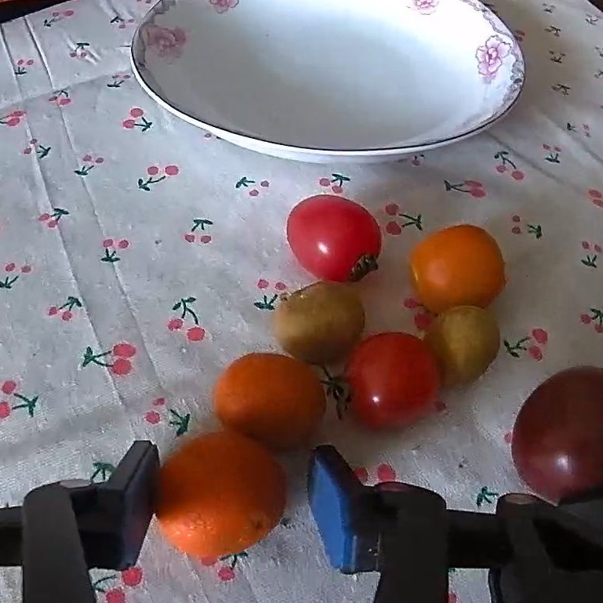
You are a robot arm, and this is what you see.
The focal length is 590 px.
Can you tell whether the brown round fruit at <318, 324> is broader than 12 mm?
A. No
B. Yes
B. Yes
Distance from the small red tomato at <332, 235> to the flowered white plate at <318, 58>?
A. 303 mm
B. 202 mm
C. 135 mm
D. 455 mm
C. 135 mm
